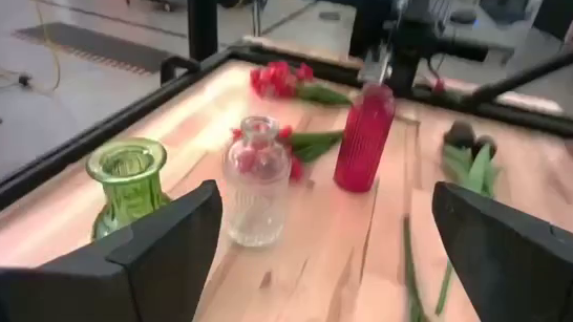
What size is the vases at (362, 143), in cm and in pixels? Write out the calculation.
True size ≈ 13.9 cm
Edge pixels: (348, 191), (380, 84)
Size in pixels = √((380 − 348)² + (191 − 84)²) = 112 px
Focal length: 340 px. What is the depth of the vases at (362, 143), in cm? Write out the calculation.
Depth = focal length × true size ÷ size in pixels = 340 × 13.9 ÷ 112 = 42.2 cm
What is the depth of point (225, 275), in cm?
31.2
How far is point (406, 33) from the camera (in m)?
0.621
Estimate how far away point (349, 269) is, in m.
0.335
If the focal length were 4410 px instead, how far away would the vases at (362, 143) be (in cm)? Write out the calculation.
Depth = focal length × true size ÷ size in pixels = 4410 × 13.9 ÷ 112 = 547.3 cm
